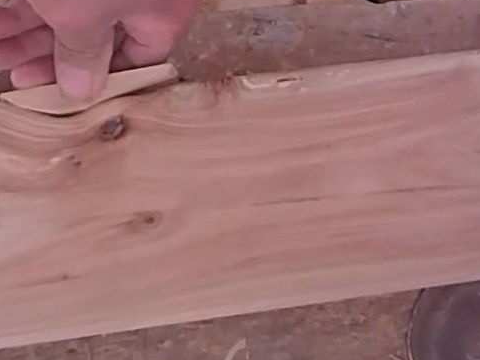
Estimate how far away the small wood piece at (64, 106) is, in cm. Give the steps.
Edges: (6, 102), (178, 71)
True span: about 8.7 cm
Span in the image = sqrt((178 - 6)^2 + (102 - 71)^2) = 175 px
Focal length: about 570 px
Distance from the camera = focal length * true span / span in the image = 570 * 8.7 / 175 = 28.3 cm
